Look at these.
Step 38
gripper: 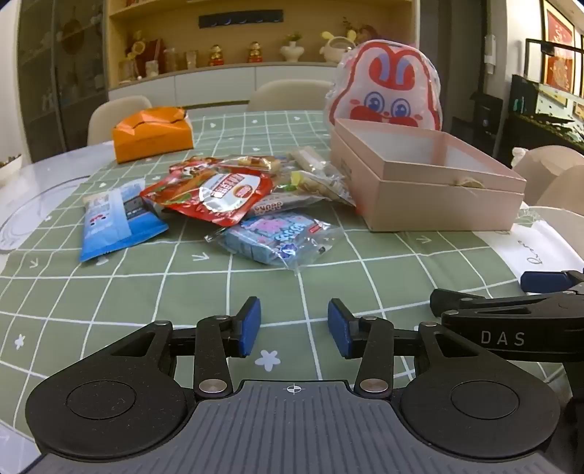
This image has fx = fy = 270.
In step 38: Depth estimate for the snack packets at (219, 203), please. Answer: 233mm
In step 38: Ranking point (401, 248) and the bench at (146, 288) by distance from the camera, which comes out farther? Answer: Point (401, 248)
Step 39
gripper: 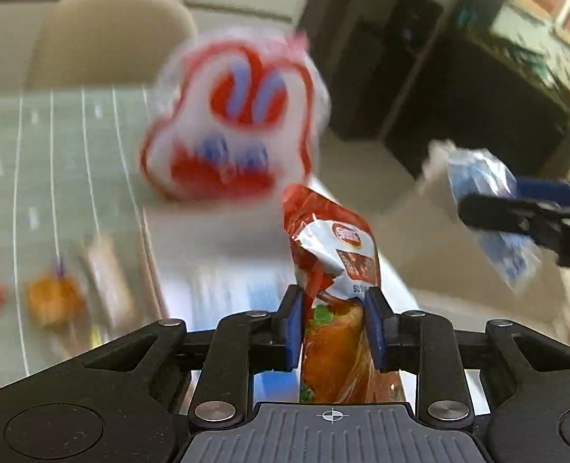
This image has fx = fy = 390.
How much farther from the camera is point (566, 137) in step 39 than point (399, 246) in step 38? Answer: 1222mm
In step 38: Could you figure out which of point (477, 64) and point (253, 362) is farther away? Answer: Point (477, 64)
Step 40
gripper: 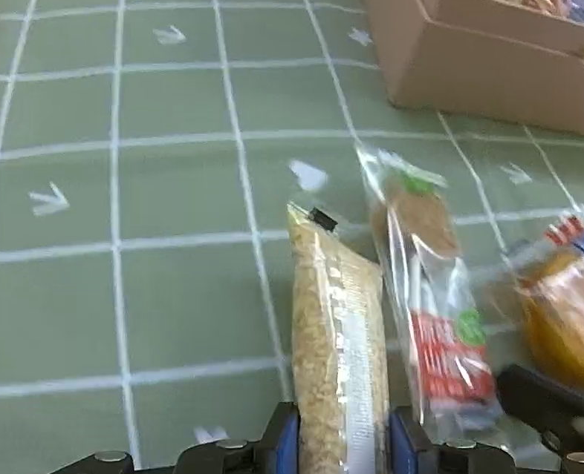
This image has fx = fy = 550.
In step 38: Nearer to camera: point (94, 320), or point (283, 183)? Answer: Point (94, 320)
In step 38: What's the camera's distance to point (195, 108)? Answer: 1224mm
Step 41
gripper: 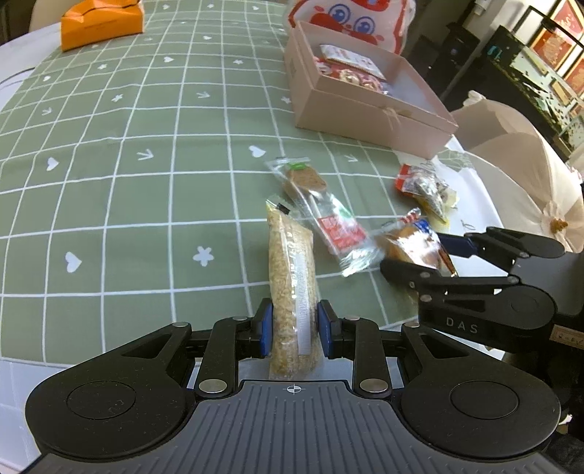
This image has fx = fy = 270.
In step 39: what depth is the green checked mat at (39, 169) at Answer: 430mm
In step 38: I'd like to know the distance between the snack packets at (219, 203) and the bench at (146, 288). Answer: 96mm
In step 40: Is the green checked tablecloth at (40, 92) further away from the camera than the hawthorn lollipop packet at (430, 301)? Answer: Yes
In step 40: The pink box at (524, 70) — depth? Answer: 233mm
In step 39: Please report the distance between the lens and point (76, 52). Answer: 705mm
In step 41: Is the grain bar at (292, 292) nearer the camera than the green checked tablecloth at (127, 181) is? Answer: Yes
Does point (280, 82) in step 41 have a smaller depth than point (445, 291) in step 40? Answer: No
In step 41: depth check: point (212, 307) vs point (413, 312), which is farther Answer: Point (413, 312)
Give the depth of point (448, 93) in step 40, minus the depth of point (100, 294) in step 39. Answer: -93mm
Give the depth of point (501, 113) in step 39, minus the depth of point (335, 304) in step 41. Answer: 1535mm
